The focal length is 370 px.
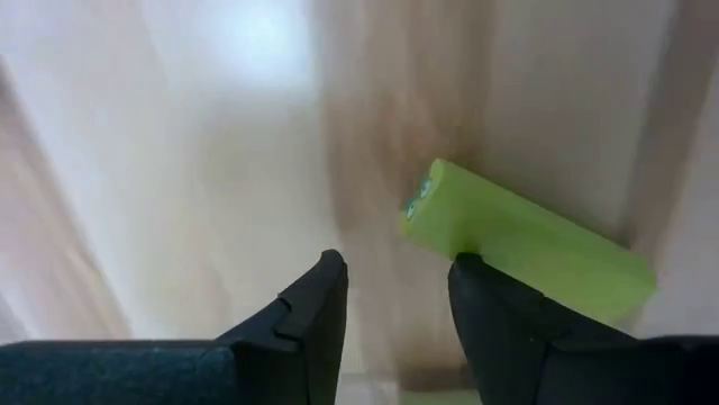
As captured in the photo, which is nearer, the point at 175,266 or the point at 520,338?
the point at 520,338

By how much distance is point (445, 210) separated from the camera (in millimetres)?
99

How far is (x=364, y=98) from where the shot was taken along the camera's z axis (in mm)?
98

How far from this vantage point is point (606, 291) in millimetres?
108

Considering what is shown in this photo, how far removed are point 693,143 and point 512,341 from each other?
83 millimetres

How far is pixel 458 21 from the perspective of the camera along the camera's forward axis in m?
0.09

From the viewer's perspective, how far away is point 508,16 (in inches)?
3.47

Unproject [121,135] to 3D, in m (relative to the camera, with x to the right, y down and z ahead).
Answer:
(-0.070, -0.020, 0.104)

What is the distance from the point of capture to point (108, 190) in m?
0.11

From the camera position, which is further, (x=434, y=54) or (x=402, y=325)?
(x=402, y=325)

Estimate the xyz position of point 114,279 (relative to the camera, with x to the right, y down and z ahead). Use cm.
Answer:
(-8.8, 2.6, 12.7)

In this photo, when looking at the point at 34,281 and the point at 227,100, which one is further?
the point at 34,281

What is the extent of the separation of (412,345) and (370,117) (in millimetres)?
87

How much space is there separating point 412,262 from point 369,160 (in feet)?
0.12

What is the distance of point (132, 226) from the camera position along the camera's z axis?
4.62 inches

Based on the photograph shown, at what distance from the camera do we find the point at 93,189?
11.2 cm

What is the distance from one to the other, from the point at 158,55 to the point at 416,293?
0.343 ft

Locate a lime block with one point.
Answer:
[528, 239]
